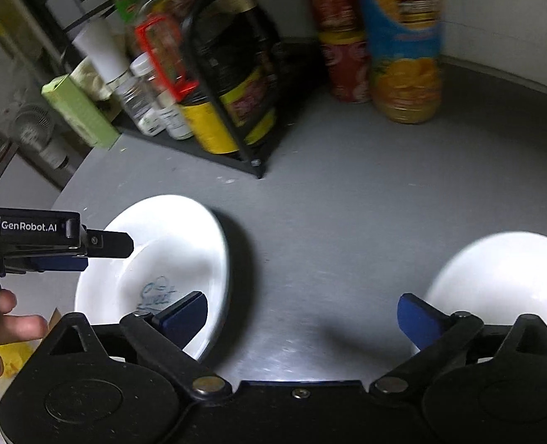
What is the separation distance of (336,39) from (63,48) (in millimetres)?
1044

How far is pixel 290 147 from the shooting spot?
13.51 inches

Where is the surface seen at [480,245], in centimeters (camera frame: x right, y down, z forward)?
(15.0, 1.7, 18.7)

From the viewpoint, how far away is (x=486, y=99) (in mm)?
265

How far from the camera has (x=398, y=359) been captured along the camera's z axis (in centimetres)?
20.0

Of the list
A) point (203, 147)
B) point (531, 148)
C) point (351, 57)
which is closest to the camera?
point (531, 148)

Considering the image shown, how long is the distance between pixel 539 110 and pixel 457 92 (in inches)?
4.05

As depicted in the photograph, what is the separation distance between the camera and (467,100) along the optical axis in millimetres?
278

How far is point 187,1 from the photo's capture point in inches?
8.01

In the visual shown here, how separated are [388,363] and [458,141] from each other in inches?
8.78

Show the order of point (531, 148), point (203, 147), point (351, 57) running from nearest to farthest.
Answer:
point (531, 148), point (351, 57), point (203, 147)

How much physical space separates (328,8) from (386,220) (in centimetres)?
22.3

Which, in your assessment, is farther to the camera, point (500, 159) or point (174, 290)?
point (174, 290)

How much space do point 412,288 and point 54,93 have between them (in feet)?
1.811

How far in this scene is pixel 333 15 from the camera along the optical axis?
0.851 feet

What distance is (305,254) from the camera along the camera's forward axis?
0.277m

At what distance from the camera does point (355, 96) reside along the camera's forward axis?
13.23 inches

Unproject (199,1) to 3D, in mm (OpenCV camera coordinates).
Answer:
(-61, -170, 189)

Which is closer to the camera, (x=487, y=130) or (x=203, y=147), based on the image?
(x=487, y=130)

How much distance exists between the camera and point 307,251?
0.277 m

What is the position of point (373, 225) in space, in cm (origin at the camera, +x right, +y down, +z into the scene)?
(8.9, 0.3, 26.5)

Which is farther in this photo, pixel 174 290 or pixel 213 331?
pixel 174 290

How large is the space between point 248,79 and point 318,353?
25.8 cm
